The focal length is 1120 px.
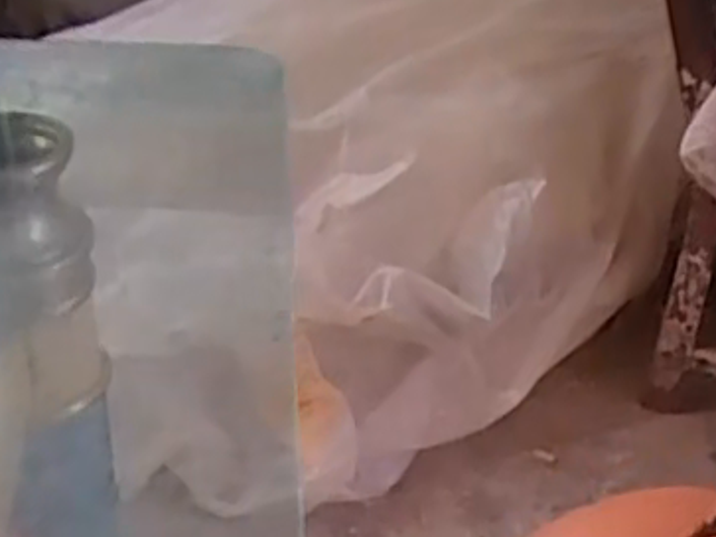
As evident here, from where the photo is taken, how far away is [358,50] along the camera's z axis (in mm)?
1143

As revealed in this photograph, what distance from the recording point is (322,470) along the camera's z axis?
3.014 ft

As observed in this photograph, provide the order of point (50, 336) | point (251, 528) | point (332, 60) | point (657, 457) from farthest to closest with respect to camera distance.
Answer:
point (332, 60) → point (657, 457) → point (251, 528) → point (50, 336)

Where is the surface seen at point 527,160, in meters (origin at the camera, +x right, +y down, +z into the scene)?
(0.157, -0.099, 1.034)

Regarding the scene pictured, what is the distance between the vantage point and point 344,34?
1.12m

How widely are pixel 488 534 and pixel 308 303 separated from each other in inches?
9.84

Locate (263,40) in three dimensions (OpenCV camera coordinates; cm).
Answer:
(-9.1, -22.1, 110.5)

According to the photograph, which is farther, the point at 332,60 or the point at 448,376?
the point at 332,60

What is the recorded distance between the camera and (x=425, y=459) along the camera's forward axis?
0.99 meters

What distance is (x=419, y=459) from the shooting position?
0.99 m

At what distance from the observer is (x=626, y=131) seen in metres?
1.10

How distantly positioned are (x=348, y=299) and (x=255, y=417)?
132mm

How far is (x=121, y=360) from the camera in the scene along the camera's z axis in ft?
2.94

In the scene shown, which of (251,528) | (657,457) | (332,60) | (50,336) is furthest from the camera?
(332,60)

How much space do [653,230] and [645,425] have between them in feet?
0.65

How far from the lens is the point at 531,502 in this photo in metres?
0.97

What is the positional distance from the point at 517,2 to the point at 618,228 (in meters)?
0.24

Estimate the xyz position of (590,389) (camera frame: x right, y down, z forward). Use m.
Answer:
(0.230, 0.120, 1.098)

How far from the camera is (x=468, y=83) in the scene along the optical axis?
3.426 feet

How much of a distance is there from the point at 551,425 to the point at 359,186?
0.29 metres

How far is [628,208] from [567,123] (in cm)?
10.7

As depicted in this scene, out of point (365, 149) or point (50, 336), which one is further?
point (365, 149)
